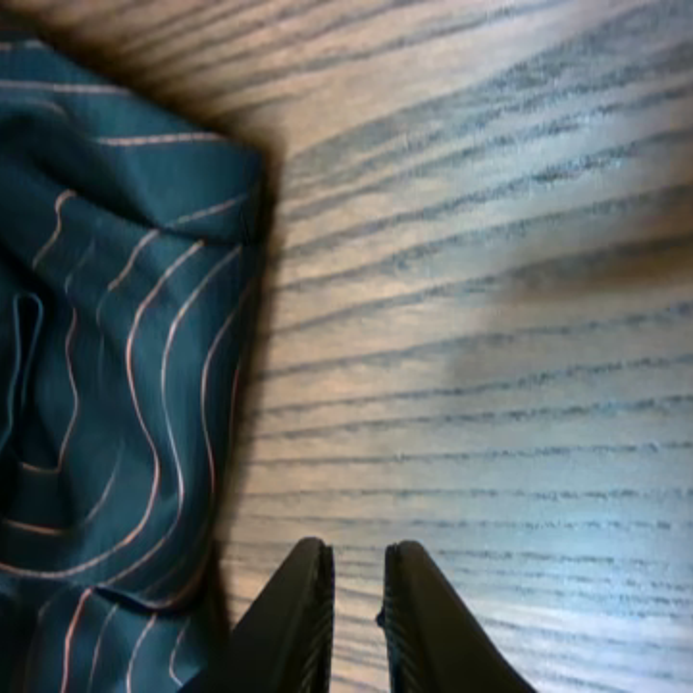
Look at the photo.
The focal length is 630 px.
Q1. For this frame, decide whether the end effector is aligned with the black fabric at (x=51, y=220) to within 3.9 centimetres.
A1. No

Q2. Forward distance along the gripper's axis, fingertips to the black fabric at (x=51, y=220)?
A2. 7.0 centimetres ahead.

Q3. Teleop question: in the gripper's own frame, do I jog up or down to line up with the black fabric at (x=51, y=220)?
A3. Shift up.

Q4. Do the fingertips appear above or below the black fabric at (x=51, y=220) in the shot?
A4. In the shot, the fingertips are below the black fabric at (x=51, y=220).

